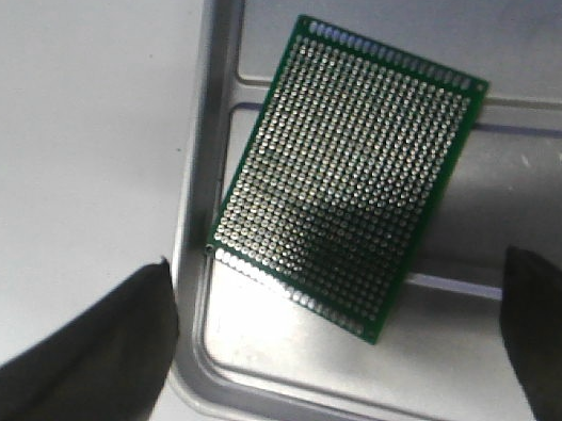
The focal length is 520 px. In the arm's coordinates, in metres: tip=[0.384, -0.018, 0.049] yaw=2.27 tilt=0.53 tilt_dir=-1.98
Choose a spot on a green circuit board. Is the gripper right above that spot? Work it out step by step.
Green circuit board: pixel (348, 175)
Spot straight below the gripper: (374, 275)
Error right in the image ≈ -0.007 m
Error up in the image ≈ 0.029 m
Image right, in the arm's axes = (cos(yaw), sin(yaw)) = (cos(2.27), sin(2.27)) = (-0.644, 0.765)
Image up, in the arm's axes = (-sin(yaw), cos(yaw)) = (-0.765, -0.644)
Move = error right * image right + error up * image up = -0.007 * (-0.644, 0.765) + 0.029 * (-0.765, -0.644) = (-0.018, -0.024) m
New position = tip + move = (0.384, -0.018) + (-0.018, -0.024) = (0.366, -0.042) m
Distance to move = sqrt((-0.018)^2 + (-0.024)^2) = 0.030 m
Lined up (within 0.02 m)? 0.030 >= 0.02, so no
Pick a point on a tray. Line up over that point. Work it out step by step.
Tray: pixel (220, 38)
Spot straight below the gripper: (374, 275)
Error right in the image ≈ -0.047 m
Error up in the image ≈ 0.075 m
Image right, in the arm's axes = (cos(yaw), sin(yaw)) = (cos(2.27), sin(2.27)) = (-0.644, 0.765)
Image up, in the arm's axes = (-sin(yaw), cos(yaw)) = (-0.765, -0.644)
Move = error right * image right + error up * image up = -0.047 * (-0.644, 0.765) + 0.075 * (-0.765, -0.644) = (-0.027, -0.084) m
New position = tip + move = (0.384, -0.018) + (-0.027, -0.084) = (0.357, -0.102) m
Distance to move = sqrt((-0.027)^2 + (-0.084)^2) = 0.088 m
Lined up before moving (within 0.02 m)? 0.088 >= 0.02, so no
